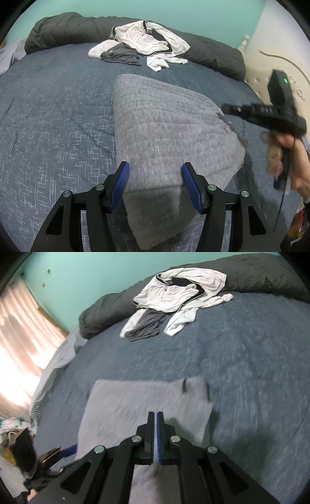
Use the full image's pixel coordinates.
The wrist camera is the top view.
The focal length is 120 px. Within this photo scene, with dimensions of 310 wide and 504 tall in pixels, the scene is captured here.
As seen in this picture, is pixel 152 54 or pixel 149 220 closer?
pixel 149 220

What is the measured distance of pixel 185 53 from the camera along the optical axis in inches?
25.82

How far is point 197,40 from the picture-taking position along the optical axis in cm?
65.7

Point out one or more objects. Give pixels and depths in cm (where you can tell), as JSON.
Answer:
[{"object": "dark rolled duvet", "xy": [73, 27]}, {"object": "grey knitted garment", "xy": [170, 139], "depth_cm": 13.8}, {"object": "blue bedspread", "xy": [57, 120], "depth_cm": 16.4}]

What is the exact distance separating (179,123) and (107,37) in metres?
0.656

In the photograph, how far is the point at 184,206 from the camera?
105 millimetres

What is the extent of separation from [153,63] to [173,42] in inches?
12.57

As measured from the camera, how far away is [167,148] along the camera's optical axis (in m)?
0.131

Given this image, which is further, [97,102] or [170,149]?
[97,102]

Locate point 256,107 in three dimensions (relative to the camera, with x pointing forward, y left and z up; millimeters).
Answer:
(131, -154, 37)

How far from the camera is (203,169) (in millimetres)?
136

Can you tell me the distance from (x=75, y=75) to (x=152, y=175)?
0.350 meters

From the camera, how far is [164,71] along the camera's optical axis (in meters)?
0.434

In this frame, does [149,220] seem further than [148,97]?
No

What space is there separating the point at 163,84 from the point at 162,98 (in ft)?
0.148

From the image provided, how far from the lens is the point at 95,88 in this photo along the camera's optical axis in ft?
0.816

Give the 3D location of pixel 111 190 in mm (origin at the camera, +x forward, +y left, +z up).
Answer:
(74, 32, -43)

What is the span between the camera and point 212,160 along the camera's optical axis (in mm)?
151
